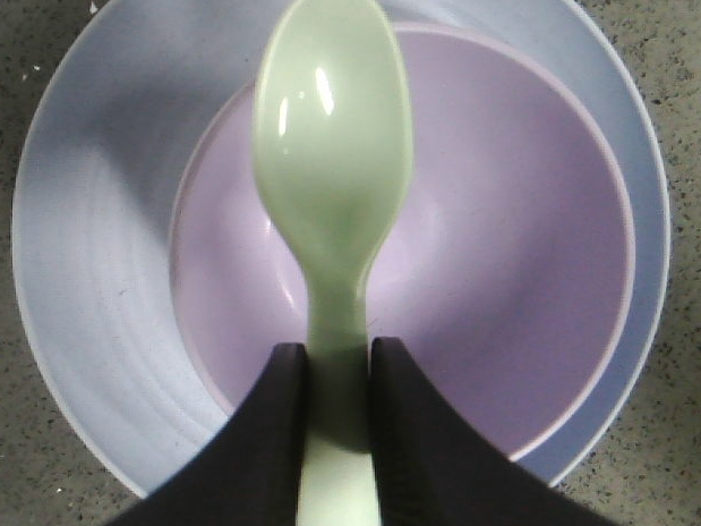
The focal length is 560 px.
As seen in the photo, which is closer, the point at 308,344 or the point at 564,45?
the point at 308,344

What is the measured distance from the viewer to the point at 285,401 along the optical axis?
0.091 m

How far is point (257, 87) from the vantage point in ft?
0.365

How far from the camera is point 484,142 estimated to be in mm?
194

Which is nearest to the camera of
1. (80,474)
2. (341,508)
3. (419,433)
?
(419,433)

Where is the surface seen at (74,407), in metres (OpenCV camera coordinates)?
(-0.091, 0.048, 0.188)

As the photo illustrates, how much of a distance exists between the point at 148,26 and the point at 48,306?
0.328 ft

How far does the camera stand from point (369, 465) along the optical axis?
112 millimetres

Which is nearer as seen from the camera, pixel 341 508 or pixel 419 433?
pixel 419 433

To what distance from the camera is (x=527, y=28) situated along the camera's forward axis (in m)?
0.197

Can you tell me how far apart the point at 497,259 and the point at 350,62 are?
0.378 feet

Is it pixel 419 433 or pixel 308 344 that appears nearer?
pixel 419 433

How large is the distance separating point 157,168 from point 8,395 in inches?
4.16

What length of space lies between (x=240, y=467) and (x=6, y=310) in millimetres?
180

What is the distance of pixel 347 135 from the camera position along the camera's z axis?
0.112 meters

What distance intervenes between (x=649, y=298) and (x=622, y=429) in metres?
0.064

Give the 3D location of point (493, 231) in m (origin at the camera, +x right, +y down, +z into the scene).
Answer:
(0.052, -0.011, 0.207)

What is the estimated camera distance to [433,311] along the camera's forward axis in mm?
214

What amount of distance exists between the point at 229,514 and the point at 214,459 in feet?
0.045

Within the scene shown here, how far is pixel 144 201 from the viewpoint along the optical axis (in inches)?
7.96

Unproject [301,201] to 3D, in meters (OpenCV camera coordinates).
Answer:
(-0.010, -0.012, 0.110)

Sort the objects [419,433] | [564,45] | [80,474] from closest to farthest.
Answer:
[419,433] → [564,45] → [80,474]

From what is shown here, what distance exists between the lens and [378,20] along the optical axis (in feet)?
0.359
